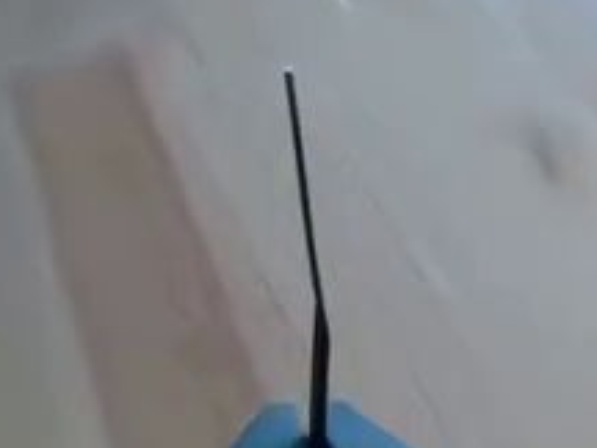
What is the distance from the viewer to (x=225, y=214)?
18.9 centimetres

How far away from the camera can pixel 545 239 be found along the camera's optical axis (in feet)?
0.625

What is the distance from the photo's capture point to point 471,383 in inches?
6.48

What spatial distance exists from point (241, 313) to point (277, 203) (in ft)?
0.101

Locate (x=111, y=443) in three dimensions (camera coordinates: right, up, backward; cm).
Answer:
(-3.2, -3.8, -15.0)

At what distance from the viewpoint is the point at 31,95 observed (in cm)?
21.1

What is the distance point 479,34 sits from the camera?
0.781 ft

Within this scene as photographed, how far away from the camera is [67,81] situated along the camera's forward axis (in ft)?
0.704

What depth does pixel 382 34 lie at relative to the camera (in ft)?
0.772

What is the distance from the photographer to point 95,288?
0.566ft

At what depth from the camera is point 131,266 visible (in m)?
0.177

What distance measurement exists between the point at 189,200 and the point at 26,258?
3.6 centimetres

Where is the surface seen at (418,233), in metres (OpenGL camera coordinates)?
(0.024, -0.002, -0.189)

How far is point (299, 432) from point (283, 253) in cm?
9.0

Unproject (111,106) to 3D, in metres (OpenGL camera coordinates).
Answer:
(-0.044, 0.027, -0.209)
